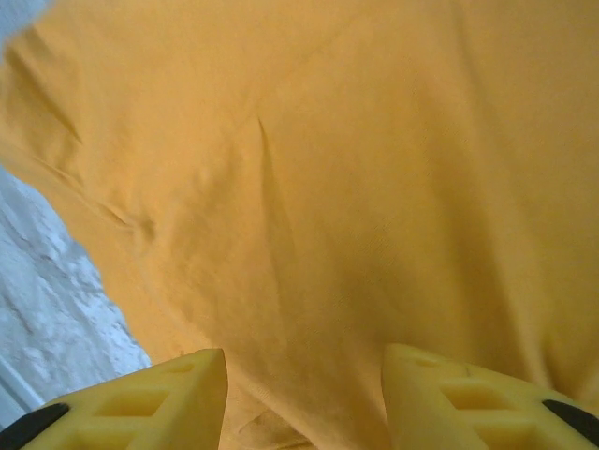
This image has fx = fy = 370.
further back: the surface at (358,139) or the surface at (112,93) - the surface at (112,93)
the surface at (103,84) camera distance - 140 mm
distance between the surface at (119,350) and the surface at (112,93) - 114 mm
